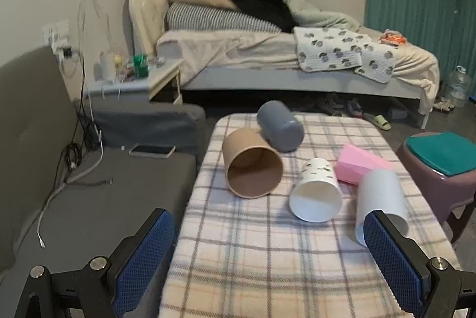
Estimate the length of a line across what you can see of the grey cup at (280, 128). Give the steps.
Physical size ≈ 11.4 cm
Endpoints: (261, 106), (297, 147)
Size in pixels = √((297 - 261)² + (147 - 106)²) = 55 px
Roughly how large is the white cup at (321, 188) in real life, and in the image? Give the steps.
Physical size ≈ 8.4 cm
Endpoints: (305, 220), (332, 167)
Size in pixels = √((332 - 305)² + (220 - 167)²) = 59 px
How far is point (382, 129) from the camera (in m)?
1.634
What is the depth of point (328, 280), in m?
0.251
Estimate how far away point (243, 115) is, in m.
0.615
